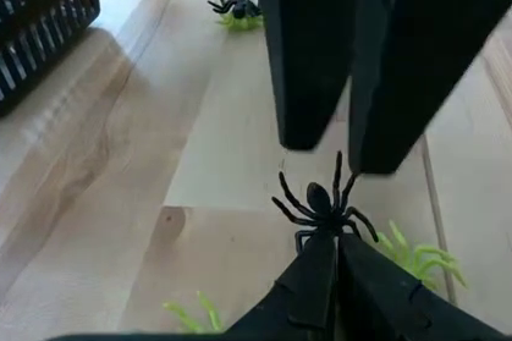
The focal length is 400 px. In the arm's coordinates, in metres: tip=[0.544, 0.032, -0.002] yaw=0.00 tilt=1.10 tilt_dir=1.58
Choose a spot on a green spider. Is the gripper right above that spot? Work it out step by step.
Green spider: at (425, 257)
Spot straight below the gripper: (336, 259)
Gap right in the picture ≈ 0.025 m
Gap up in the picture ≈ 0.001 m
Picture right, in the arm's axes = (cos(yaw), sin(yaw)) = (cos(0.00), sin(0.00)) = (1.000, 0.000)
Picture up, in the arm's axes = (-sin(yaw), cos(yaw)) = (0.000, 1.000)
Move = gap right × picture right + gap up × picture up = 0.025 × (1.000, 0.000) + 0.001 × (0.000, 1.000) = (0.025, 0.001) m
Goal = tip + move = (0.544, 0.032) + (0.025, 0.001) = (0.569, 0.033) m
Length of the move = √(0.025² + 0.001²) = 0.025 m
Lined up (within 0.02 m)? 0.025 ≥ 0.02, so no
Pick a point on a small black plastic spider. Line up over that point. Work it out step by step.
Small black plastic spider: at (243, 7)
Spot straight below the gripper: (336, 259)
Gap right in the picture ≈ -0.039 m
Gap up in the picture ≈ 0.138 m
Picture right, in the arm's axes = (cos(yaw), sin(yaw)) = (cos(0.00), sin(0.00)) = (1.000, 0.000)
Picture up, in the arm's axes = (-sin(yaw), cos(yaw)) = (0.000, 1.000)
Move = gap right × picture right + gap up × picture up = -0.039 × (1.000, 0.000) + 0.138 × (0.000, 1.000) = (-0.039, 0.138) m
Goal = tip + move = (0.544, 0.032) + (-0.039, 0.138) = (0.505, 0.170) m
Length of the move = √((-0.039)² + 0.138²) = 0.143 m
Lined up before the move (within 0.02 m)? 0.143 ≥ 0.02, so no
